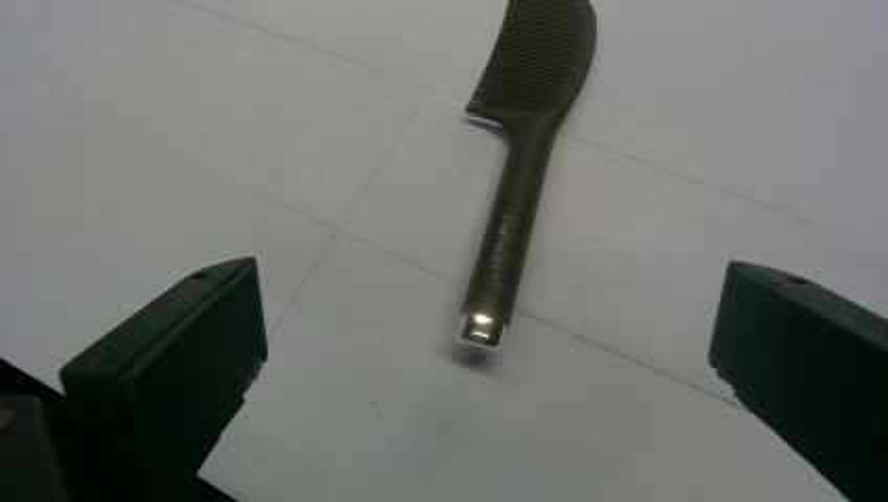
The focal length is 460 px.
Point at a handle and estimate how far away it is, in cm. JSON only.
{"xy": [489, 306], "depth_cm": 17.0}
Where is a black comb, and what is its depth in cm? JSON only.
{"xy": [541, 59], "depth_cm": 23.8}
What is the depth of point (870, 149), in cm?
21.5
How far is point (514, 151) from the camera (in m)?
0.207
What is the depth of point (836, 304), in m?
0.073
